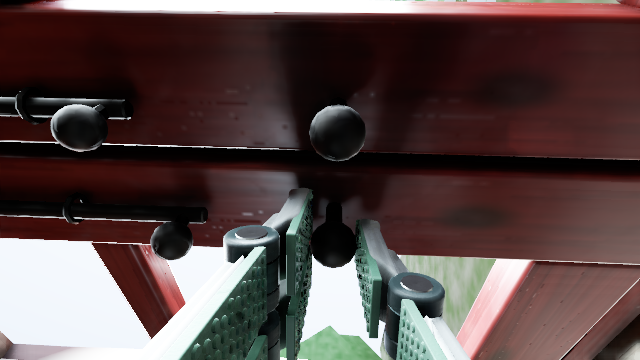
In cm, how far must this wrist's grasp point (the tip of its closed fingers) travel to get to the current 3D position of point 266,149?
7.8

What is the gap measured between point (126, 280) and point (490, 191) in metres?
0.28

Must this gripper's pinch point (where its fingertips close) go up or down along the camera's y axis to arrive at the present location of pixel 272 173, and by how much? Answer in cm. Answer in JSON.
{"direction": "up", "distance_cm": 4.4}

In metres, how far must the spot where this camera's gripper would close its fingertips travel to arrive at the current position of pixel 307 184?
0.05

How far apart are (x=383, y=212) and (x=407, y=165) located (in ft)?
0.11

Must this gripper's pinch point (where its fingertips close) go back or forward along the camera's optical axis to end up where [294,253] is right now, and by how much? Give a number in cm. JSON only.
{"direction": "back", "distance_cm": 4.8}

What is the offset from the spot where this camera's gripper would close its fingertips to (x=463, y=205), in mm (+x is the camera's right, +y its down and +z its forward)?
(80, -24, 28)

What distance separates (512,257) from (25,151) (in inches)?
12.62

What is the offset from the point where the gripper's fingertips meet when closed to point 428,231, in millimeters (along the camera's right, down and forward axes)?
(64, -6, 43)

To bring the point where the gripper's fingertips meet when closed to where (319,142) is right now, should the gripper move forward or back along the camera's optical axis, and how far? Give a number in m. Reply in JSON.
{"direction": "back", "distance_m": 0.029}

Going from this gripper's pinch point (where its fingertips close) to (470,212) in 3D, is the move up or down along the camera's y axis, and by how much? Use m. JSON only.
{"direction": "up", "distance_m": 0.020}

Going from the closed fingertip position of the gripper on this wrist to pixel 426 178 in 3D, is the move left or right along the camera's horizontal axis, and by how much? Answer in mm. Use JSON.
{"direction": "right", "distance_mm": 54}

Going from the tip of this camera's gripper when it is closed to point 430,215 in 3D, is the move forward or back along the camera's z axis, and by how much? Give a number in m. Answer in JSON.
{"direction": "forward", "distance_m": 0.034}

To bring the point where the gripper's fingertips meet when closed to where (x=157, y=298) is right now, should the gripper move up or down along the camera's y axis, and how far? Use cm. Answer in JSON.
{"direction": "down", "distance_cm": 6.4}

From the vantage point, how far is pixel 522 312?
0.876ft

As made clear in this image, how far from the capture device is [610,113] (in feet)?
0.56

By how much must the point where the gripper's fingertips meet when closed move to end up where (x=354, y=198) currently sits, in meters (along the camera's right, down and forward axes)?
(0.014, -0.029, 0.029)

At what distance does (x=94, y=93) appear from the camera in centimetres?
17.7

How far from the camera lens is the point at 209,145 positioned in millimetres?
194

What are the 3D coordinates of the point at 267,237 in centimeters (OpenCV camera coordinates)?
(-1.8, 2.0, 11.5)
